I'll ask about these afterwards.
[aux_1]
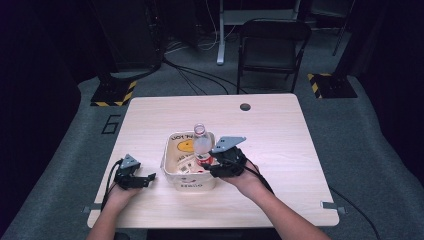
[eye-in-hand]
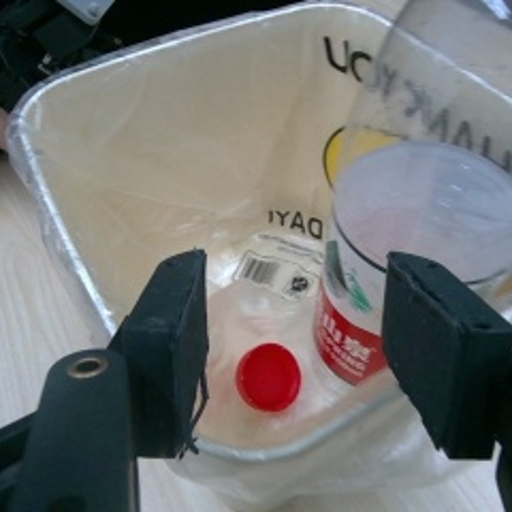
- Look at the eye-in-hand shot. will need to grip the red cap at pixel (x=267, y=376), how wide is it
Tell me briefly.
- Around 3.0 cm, I'd say.
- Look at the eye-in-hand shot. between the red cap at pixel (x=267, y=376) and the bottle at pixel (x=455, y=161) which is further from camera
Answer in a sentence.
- That's the red cap.
